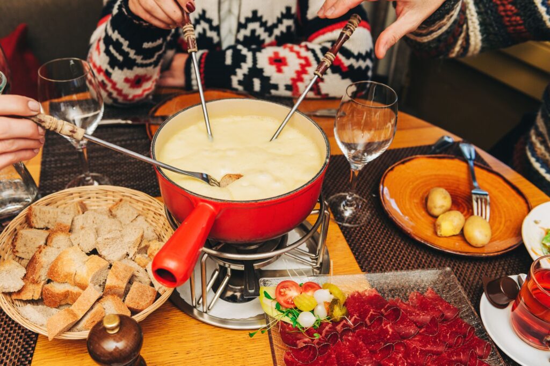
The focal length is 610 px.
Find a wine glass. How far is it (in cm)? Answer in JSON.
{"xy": [362, 140], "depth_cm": 83.0}
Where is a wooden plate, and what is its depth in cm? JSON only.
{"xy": [458, 183], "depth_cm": 93.0}
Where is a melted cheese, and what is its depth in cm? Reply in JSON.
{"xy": [243, 157], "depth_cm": 75.1}
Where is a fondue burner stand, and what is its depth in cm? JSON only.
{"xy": [246, 271], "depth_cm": 74.2}
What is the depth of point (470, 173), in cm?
94.3
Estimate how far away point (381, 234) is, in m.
0.84
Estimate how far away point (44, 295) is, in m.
0.68
